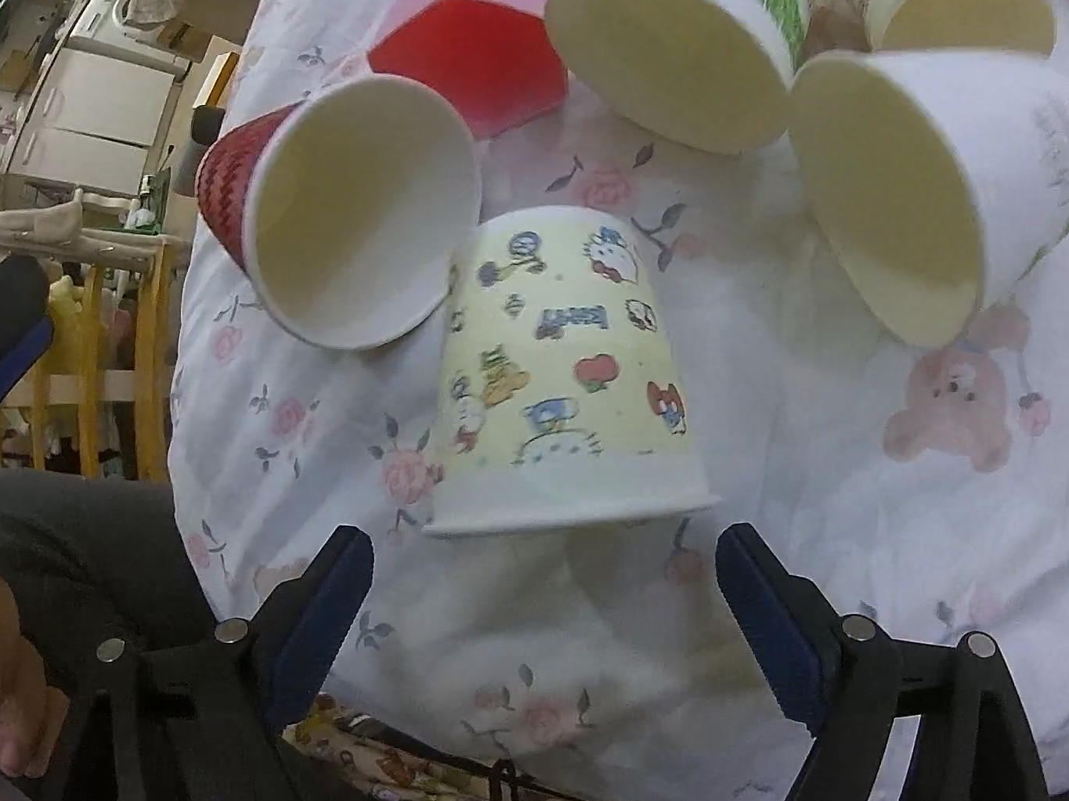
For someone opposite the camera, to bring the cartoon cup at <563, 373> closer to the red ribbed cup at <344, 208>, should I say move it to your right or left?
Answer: right
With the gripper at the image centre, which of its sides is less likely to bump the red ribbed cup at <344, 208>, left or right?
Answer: right
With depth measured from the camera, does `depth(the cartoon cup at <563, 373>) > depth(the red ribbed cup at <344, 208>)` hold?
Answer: no
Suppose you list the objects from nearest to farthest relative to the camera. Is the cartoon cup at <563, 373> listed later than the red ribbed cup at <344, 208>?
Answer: no
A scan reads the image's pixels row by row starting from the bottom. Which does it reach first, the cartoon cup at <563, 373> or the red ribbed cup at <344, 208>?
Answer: the cartoon cup
